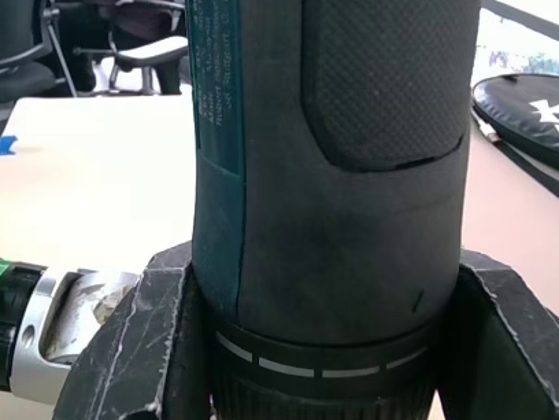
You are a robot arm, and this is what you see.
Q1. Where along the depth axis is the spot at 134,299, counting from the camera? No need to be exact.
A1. 3 inches

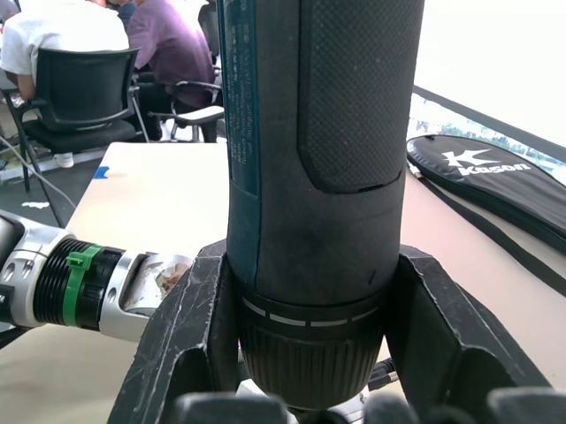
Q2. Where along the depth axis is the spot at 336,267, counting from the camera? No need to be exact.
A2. 3 inches

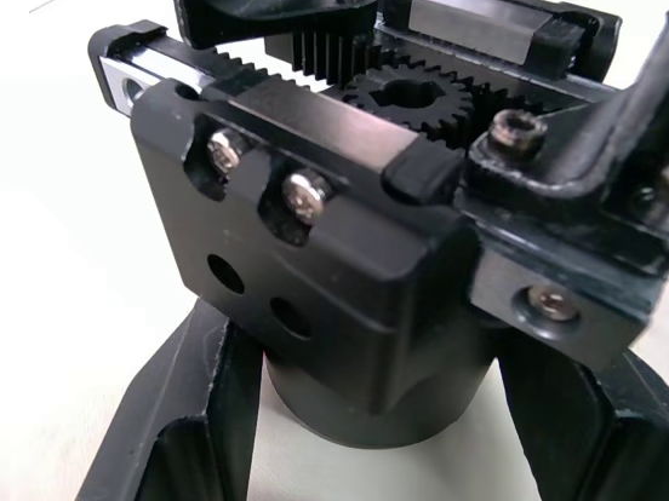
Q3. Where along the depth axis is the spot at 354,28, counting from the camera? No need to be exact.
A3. 3 inches

